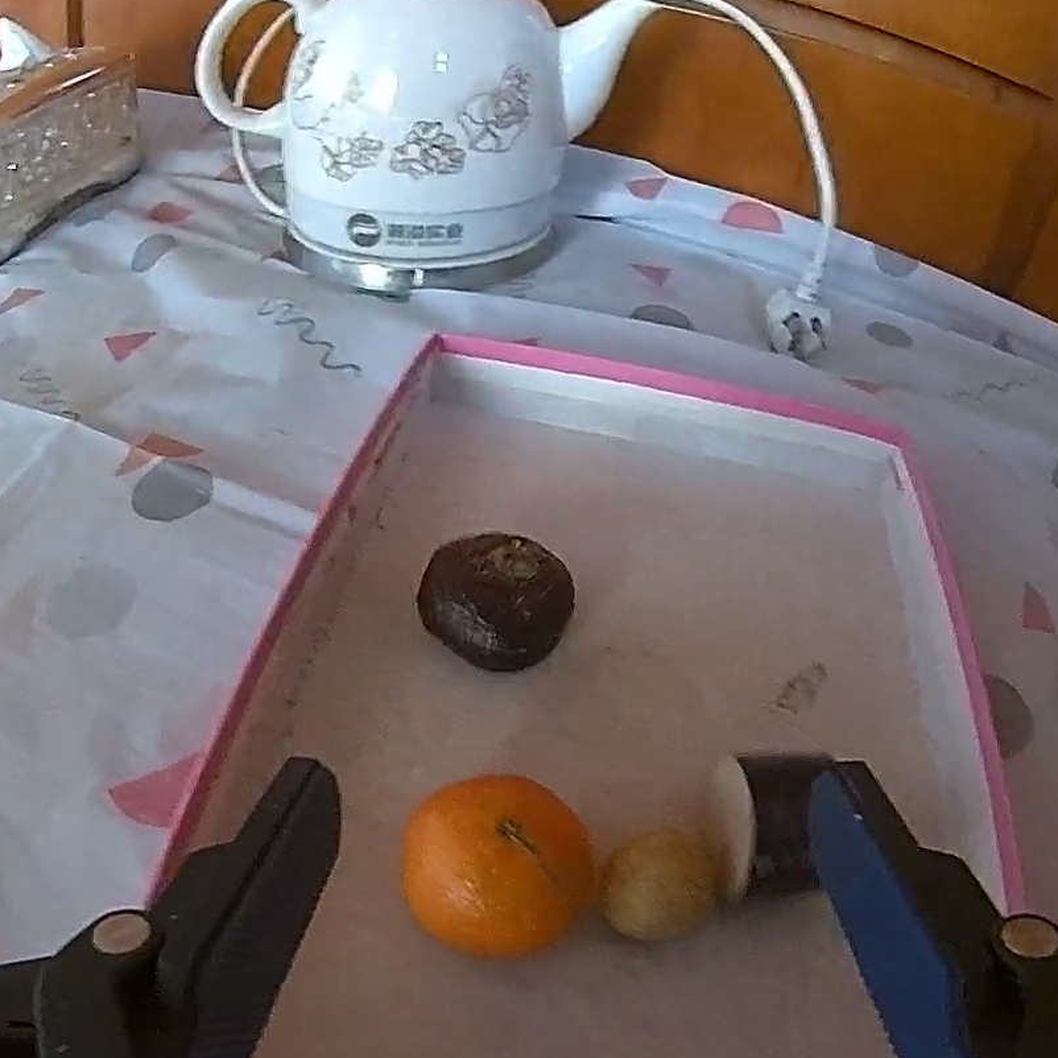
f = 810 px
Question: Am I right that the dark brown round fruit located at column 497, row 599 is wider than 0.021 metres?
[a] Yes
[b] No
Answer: [a]

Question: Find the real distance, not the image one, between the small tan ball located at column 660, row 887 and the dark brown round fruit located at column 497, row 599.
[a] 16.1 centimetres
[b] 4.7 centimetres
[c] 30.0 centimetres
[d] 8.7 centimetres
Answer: [d]

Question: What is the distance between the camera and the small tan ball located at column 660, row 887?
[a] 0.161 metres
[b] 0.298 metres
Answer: [a]

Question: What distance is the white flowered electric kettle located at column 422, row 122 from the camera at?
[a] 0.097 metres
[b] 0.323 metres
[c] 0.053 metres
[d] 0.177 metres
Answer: [b]

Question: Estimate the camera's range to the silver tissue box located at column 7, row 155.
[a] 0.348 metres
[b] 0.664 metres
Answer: [a]

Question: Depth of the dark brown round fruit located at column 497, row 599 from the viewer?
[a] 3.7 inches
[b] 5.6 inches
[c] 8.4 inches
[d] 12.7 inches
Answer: [c]

